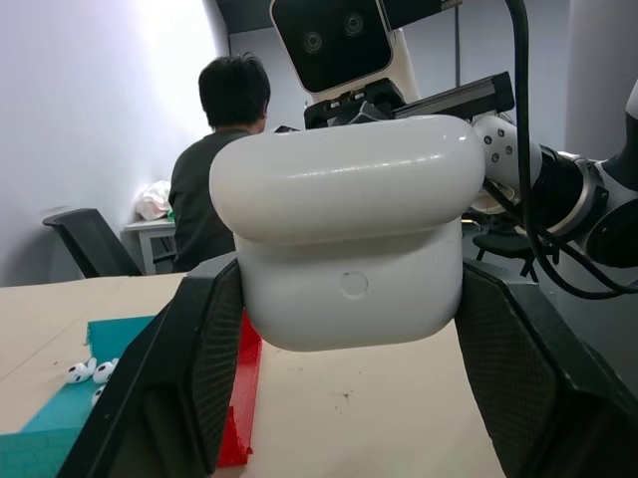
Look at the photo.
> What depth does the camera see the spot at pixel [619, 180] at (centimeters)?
25.7
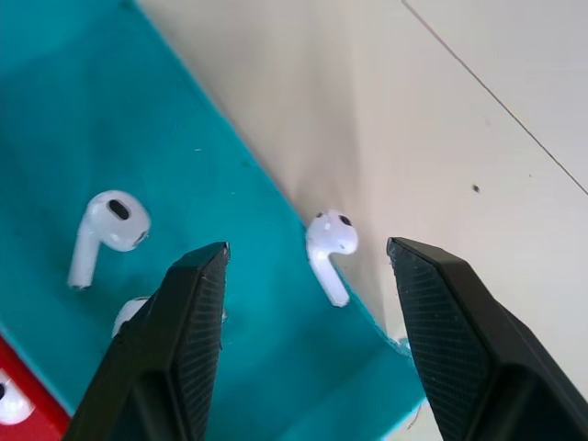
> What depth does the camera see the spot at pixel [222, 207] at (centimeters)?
14.6
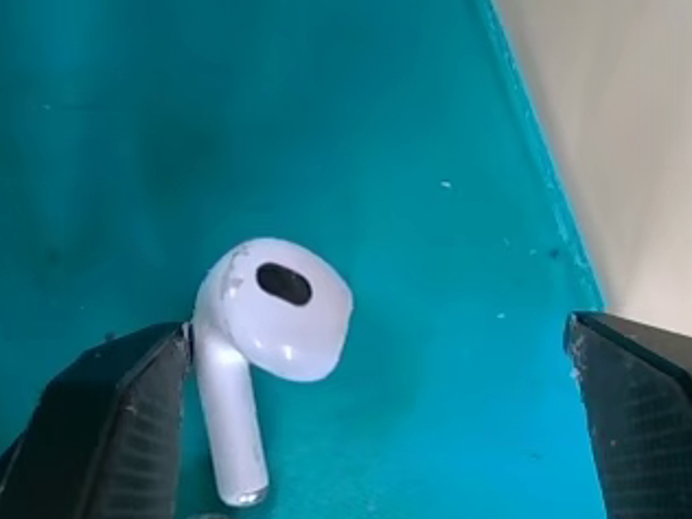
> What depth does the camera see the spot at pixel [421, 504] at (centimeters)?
13.2
